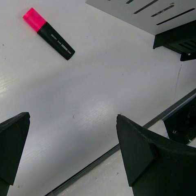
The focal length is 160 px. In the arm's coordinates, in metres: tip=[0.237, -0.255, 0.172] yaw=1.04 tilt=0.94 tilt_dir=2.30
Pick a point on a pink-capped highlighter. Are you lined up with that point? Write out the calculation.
Pink-capped highlighter: pixel (49, 33)
Going straight down, the gripper lands at: (42, 108)
Error right in the image ≈ 0.008 m
Error up in the image ≈ 0.131 m
Image right, in the arm's axes = (cos(yaw), sin(yaw)) = (cos(1.04), sin(1.04)) = (0.506, 0.862)
Image up, in the arm's axes = (-sin(yaw), cos(yaw)) = (-0.862, 0.506)
Move = error right × image right + error up × image up = 0.008 × (0.506, 0.862) + 0.131 × (-0.862, 0.506) = (-0.109, 0.073) m
Target = tip + move = (0.237, -0.255) + (-0.109, 0.073) = (0.128, -0.182) m
Length of the move = √((-0.109)² + 0.073²) = 0.131 m
Lined up (within 0.02 m)? 0.131 ≥ 0.02, so no
